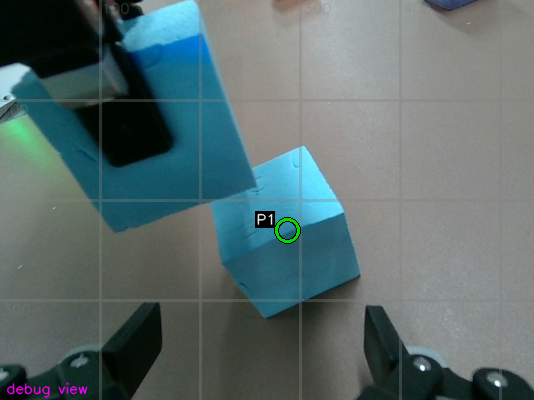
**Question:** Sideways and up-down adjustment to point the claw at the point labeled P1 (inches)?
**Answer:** Right: 0.4 inches and up: 1.5 inches

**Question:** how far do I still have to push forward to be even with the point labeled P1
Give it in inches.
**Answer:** 0.3 inches

